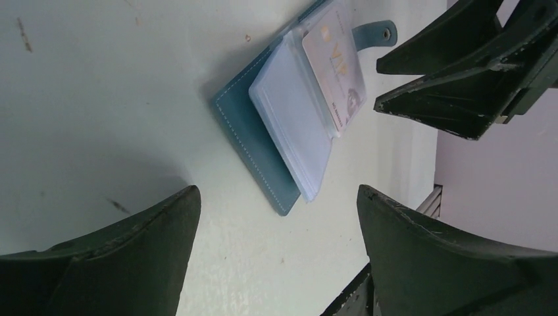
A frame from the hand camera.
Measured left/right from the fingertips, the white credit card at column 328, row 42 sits 3.8 cm right.
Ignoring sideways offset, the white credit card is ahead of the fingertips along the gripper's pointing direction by 11.8 cm.
